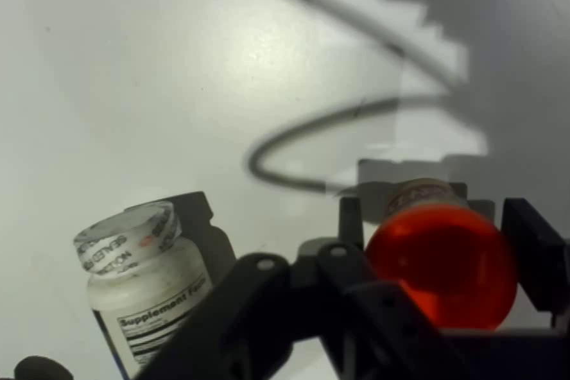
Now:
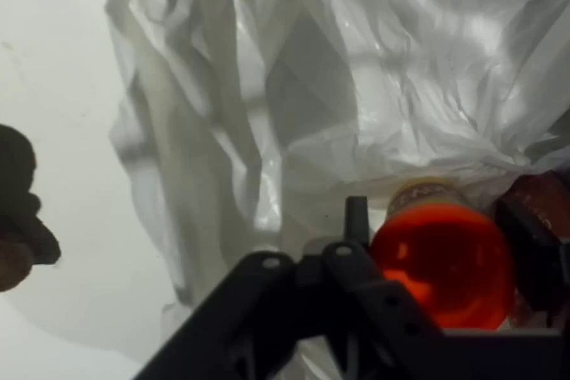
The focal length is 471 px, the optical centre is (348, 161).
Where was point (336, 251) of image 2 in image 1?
on the gripper
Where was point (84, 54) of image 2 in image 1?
out of view
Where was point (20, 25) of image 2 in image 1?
out of view
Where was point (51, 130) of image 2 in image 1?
out of view
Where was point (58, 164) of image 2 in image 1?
out of view
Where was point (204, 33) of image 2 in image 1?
out of view
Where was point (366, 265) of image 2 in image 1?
on the gripper
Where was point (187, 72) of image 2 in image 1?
out of view
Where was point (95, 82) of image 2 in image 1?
out of view
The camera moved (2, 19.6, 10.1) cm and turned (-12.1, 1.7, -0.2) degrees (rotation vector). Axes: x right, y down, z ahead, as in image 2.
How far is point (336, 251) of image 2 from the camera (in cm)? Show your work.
In image 1: it moves with the camera, so can't triangulate
Depth by eye: about 12.4 cm
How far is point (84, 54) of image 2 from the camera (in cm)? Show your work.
In image 1: out of view, so can't triangulate
Depth by eye: about 20.6 cm
